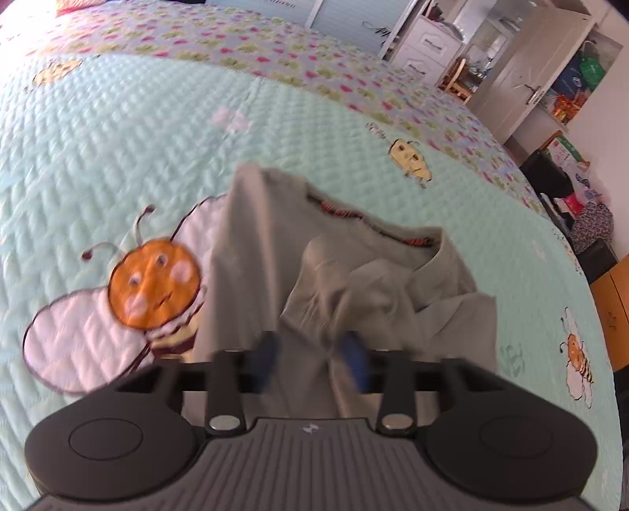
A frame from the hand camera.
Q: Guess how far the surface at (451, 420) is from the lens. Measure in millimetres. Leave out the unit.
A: 57
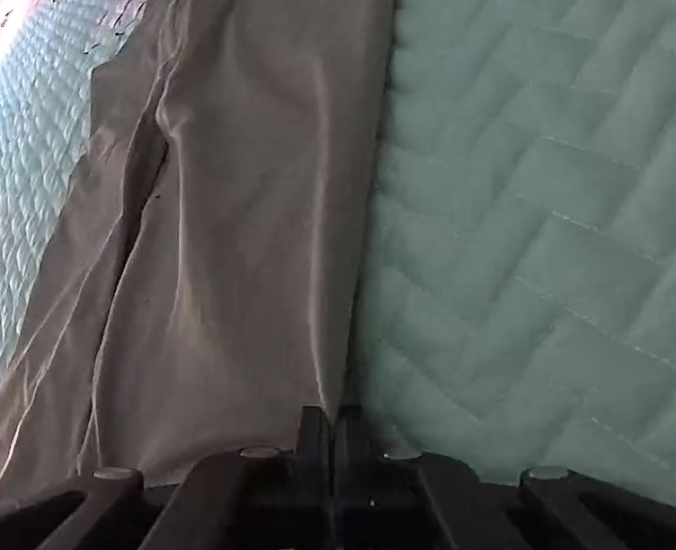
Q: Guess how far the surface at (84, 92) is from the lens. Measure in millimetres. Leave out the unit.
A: 483
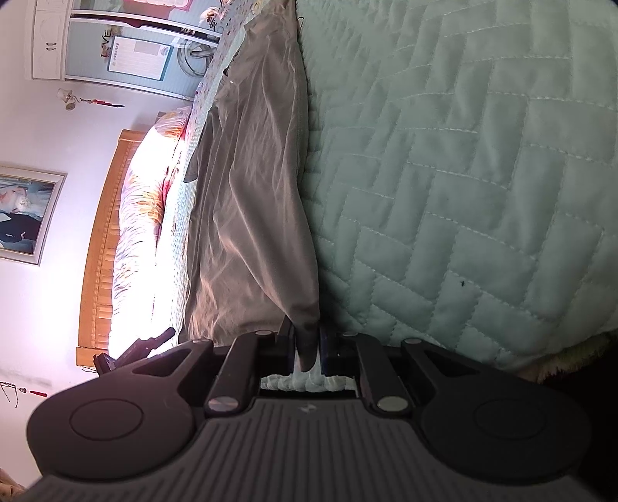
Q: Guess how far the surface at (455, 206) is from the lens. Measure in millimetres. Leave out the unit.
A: 91
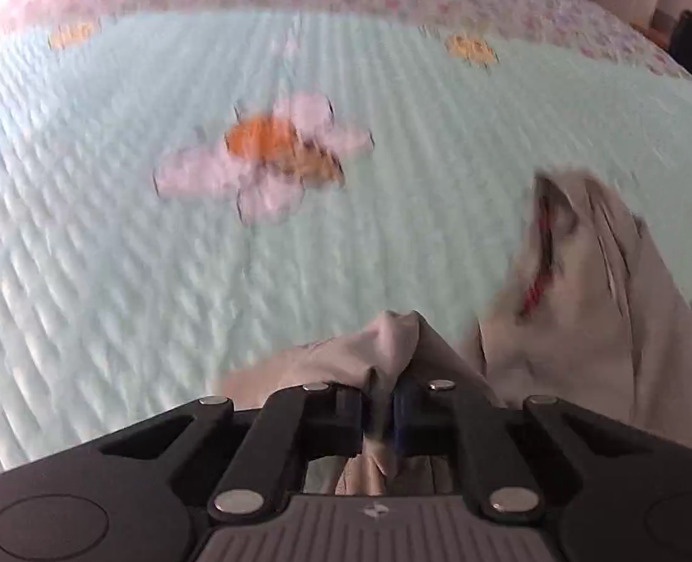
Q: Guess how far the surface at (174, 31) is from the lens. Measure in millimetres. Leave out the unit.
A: 583
